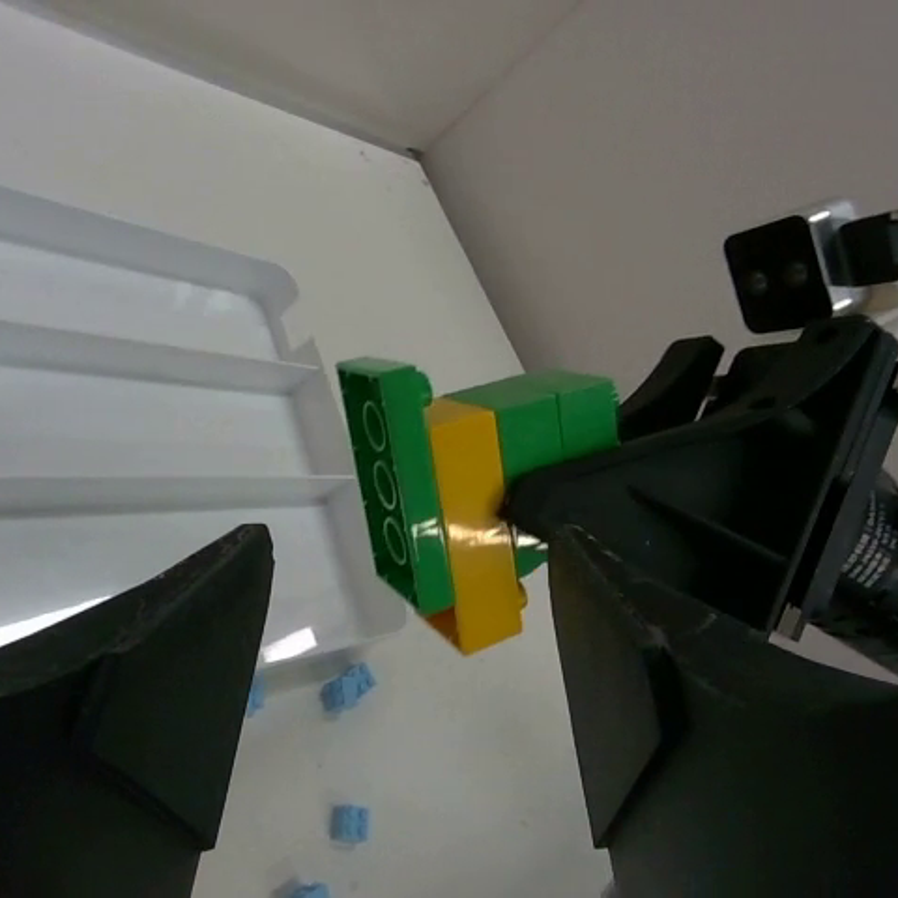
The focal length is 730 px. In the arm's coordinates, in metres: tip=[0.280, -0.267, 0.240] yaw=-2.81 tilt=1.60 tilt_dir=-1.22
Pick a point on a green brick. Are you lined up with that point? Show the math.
Green brick: pixel (388, 393)
Spot straight below the gripper: (4, 794)
Offset right in the image ≈ -0.006 m (measured parallel to the ground, though from here the point appears right of the landing spot)
Offset up in the image ≈ 0.042 m
Image right, in the arm's axes = (cos(yaw), sin(yaw)) = (cos(-2.81), sin(-2.81)) = (-0.946, -0.326)
Image up, in the arm's axes = (-sin(yaw), cos(yaw)) = (0.326, -0.946)
Move = offset right · image right + offset up · image up = -0.006 · (-0.946, -0.326) + 0.042 · (0.326, -0.946) = (0.019, -0.038) m
Target = tip + move = (0.280, -0.267) + (0.019, -0.038) = (0.299, -0.305) m
Length of the move = √(0.019² + (-0.038)²) = 0.042 m
Lined up (within 0.02 m)? 0.042 ≥ 0.02, so no
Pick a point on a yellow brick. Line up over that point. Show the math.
Yellow brick: pixel (487, 616)
Spot straight below the gripper: (4, 794)
Offset right in the image ≈ 0.049 m
Offset up in the image ≈ 0.012 m
Image right, in the arm's axes = (cos(yaw), sin(yaw)) = (cos(-2.81), sin(-2.81)) = (-0.946, -0.326)
Image up, in the arm's axes = (-sin(yaw), cos(yaw)) = (0.326, -0.946)
Move = offset right · image right + offset up · image up = 0.049 · (-0.946, -0.326) + 0.012 · (0.326, -0.946) = (-0.042, -0.027) m
Target = tip + move = (0.280, -0.267) + (-0.042, -0.027) = (0.238, -0.294) m
Length of the move = √((-0.042)² + (-0.027)²) = 0.050 m
Lined up to begin with (within 0.02 m)? 0.050 ≥ 0.02, so no
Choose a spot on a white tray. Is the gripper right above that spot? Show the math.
White tray: pixel (79, 393)
Spot straight below the gripper: (4, 794)
Offset right in the image ≈ -0.035 m (measured parallel to the ground, though from here the point appears right of the landing spot)
Offset up in the image ≈ 0.191 m
Image right, in the arm's axes = (cos(yaw), sin(yaw)) = (cos(-2.81), sin(-2.81)) = (-0.946, -0.326)
Image up, in the arm's axes = (-sin(yaw), cos(yaw)) = (0.326, -0.946)
Move = offset right · image right + offset up · image up = -0.035 · (-0.946, -0.326) + 0.191 · (0.326, -0.946) = (0.095, -0.169) m
Target = tip + move = (0.280, -0.267) + (0.095, -0.169) = (0.375, -0.436) m
Length of the move = √(0.095² + (-0.169)²) = 0.194 m
Lined up (within 0.02 m)? 0.194 ≥ 0.02, so no
